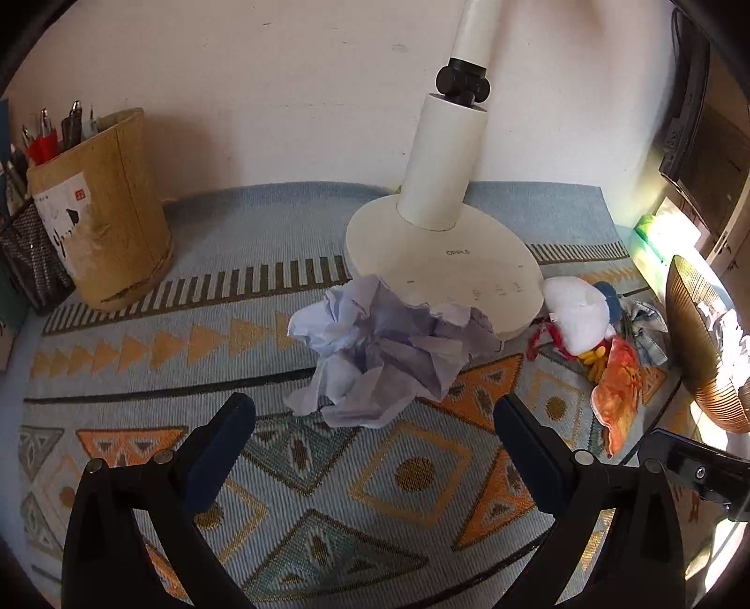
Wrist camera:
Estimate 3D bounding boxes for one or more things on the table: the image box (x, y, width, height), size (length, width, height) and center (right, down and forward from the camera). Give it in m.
1. crumpled white paper: [285, 275, 216, 153]; [0.091, 0.040, 0.063]; [0.009, 0.026, 0.114] m

